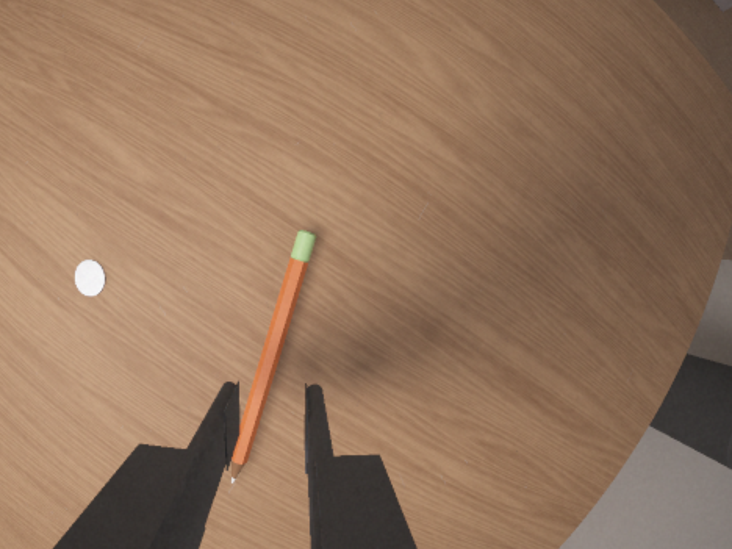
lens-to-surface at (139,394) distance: 18.5 cm
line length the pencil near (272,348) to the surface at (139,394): 8.1 cm
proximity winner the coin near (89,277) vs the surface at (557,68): The coin near (89,277)
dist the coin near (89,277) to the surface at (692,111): 42.5 cm
